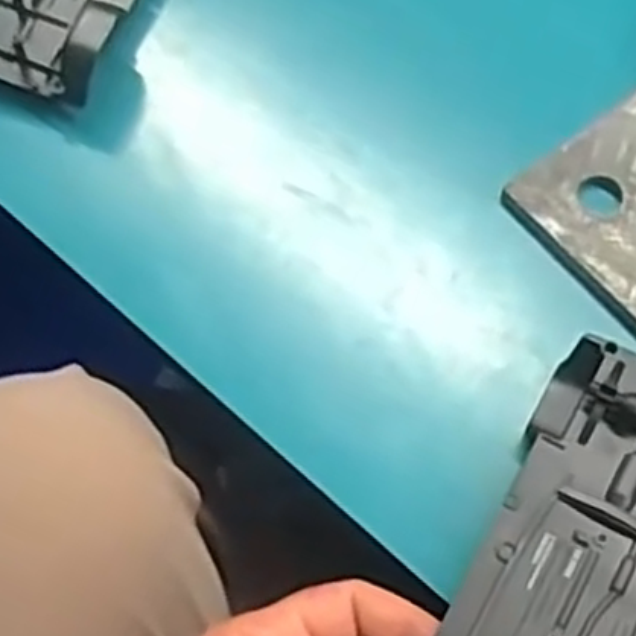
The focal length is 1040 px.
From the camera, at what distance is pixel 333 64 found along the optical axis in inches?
18.26

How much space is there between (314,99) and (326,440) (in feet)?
0.500

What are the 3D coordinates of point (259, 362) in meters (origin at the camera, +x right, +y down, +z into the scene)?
(-0.022, 0.018, 0.395)

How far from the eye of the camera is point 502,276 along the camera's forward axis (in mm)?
405

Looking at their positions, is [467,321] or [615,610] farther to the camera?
[467,321]

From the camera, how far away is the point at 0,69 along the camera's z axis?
17.40 inches

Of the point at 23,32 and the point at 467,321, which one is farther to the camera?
the point at 23,32

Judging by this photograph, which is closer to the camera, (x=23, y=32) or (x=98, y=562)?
(x=98, y=562)

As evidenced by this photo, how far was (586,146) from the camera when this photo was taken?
1.388 feet

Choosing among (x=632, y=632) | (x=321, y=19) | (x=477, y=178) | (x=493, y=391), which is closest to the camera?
(x=632, y=632)

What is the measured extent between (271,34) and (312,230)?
0.331 feet

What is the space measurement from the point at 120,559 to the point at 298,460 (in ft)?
0.262

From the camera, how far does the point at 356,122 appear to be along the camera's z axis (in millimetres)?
446

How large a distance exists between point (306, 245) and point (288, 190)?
0.94 inches

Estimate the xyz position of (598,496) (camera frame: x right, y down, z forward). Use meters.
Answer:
(0.095, 0.060, 0.343)

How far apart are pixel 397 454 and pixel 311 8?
0.216 meters

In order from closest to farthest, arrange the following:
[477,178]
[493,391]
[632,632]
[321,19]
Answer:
[632,632]
[493,391]
[477,178]
[321,19]

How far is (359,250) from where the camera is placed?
41.4 cm

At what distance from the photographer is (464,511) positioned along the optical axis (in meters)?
0.363

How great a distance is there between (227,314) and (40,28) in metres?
0.148

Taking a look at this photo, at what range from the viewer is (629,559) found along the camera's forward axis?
1.095 ft

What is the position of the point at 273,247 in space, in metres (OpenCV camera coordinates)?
(-0.017, -0.027, 0.415)

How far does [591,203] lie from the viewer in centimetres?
41.1
